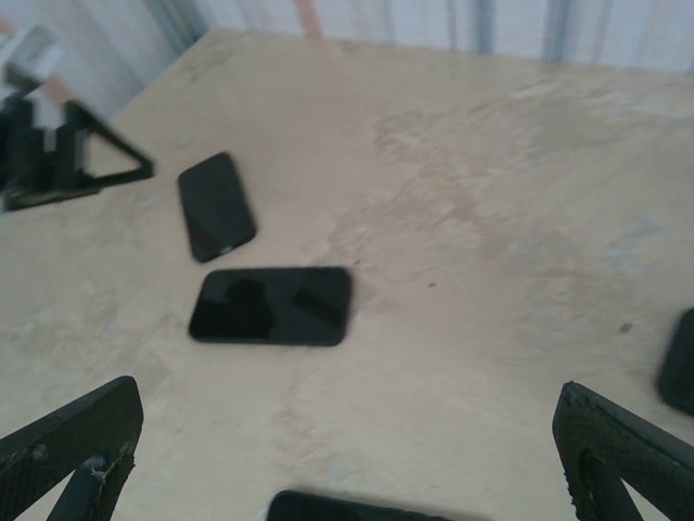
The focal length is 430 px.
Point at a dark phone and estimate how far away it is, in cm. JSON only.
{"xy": [220, 223], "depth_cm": 46.4}
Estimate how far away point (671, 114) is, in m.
0.388
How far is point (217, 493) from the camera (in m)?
0.312
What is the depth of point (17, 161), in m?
0.281
